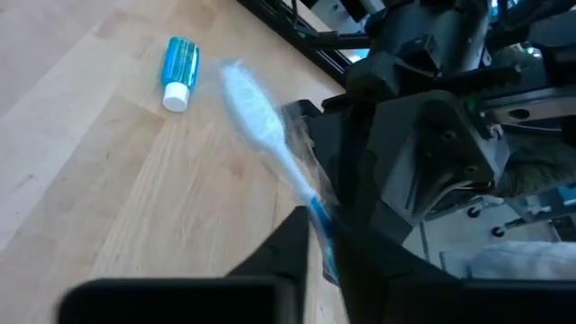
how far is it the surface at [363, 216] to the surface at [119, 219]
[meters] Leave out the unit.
0.191
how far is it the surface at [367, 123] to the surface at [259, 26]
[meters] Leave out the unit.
0.385
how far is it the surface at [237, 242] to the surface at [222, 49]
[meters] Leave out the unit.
0.251
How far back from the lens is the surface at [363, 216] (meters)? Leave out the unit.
0.112
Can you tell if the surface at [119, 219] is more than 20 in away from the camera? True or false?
false
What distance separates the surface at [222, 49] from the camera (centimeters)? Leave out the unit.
38.1
